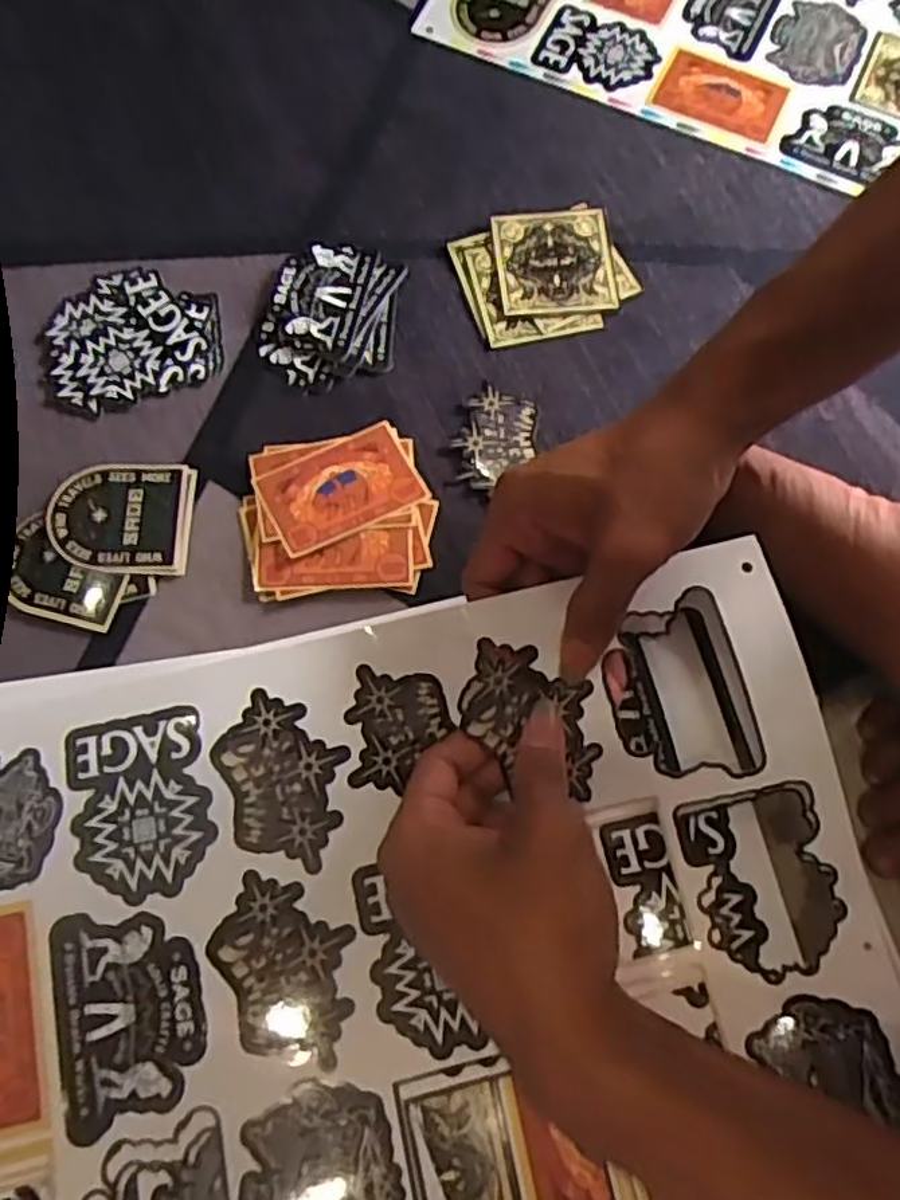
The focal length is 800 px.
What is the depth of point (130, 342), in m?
0.449
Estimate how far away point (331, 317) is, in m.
0.453
